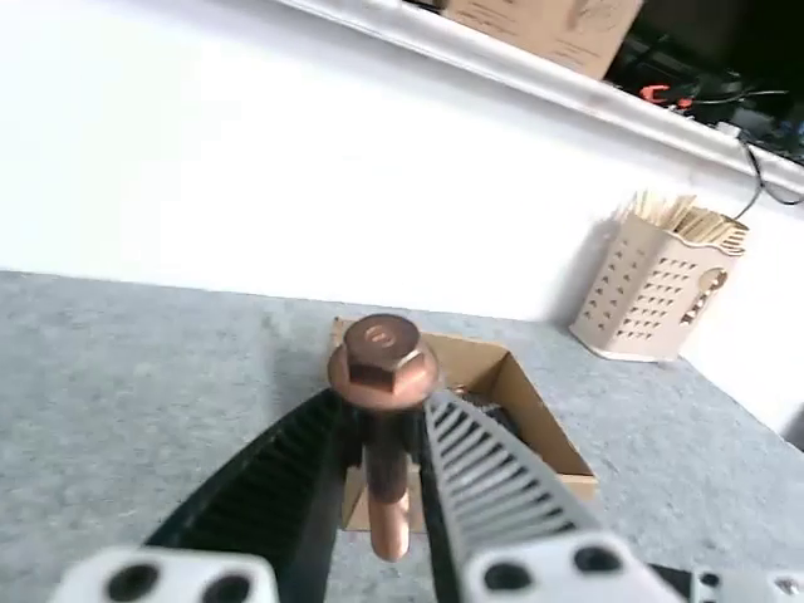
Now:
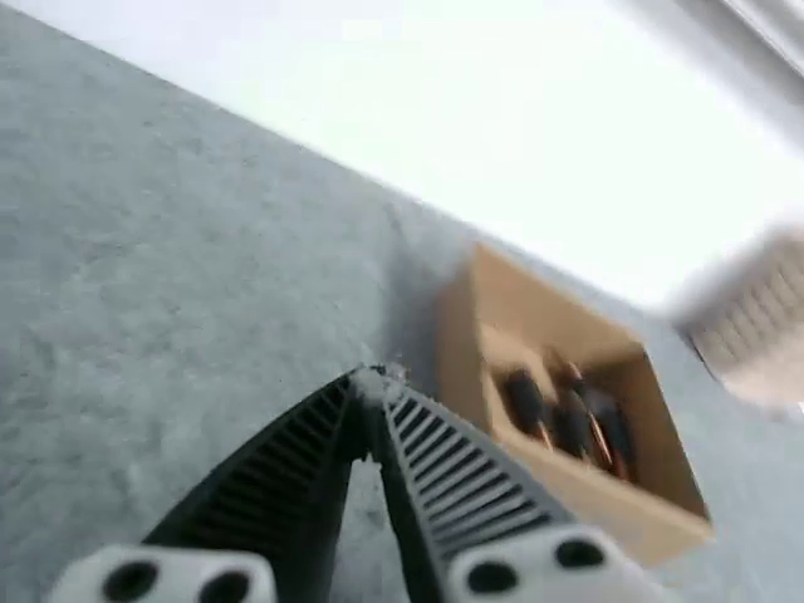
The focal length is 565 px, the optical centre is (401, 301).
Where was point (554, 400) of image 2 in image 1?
hidden
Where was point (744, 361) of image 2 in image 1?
[612, 331]
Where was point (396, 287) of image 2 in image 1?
[279, 377]
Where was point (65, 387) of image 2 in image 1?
out of view
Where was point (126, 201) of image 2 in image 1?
[2, 389]
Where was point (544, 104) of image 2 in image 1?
[358, 185]
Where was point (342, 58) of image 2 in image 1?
[170, 203]
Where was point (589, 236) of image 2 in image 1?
[445, 275]
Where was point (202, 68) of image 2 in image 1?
[48, 251]
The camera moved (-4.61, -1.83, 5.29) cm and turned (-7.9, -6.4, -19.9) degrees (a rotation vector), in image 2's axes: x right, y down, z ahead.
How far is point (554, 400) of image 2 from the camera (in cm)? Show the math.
Match in image 1: hidden, so can't triangulate
Estimated depth ≈ 39.9 cm
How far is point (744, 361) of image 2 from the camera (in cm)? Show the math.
Match in image 1: (612, 331)
Lens distortion: small
Without the rotation = (612, 331) rotated by (7.9, 6.4, 19.9) degrees = (674, 338)
Parallax in x = 674 − 744 = -70 px
Pixels from centre = 674 − 401 = 273 px
Depth = (focal length × move right − pixels from centre × move ahead) / parallax = (565 × (-4.61) − 273 × 5.29) / (-70) = (-2604.65 − 1444.17) / (-70) = -4048.82 / (-70) = 57.8 cm
